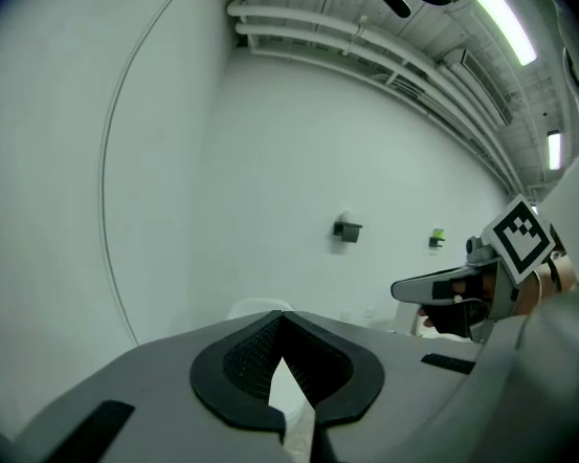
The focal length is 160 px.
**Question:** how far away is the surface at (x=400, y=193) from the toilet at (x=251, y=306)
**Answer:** About 1453 mm apart.

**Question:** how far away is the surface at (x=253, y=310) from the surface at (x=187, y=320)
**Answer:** About 647 mm apart.

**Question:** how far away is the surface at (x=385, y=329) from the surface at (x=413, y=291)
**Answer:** About 1684 mm apart.

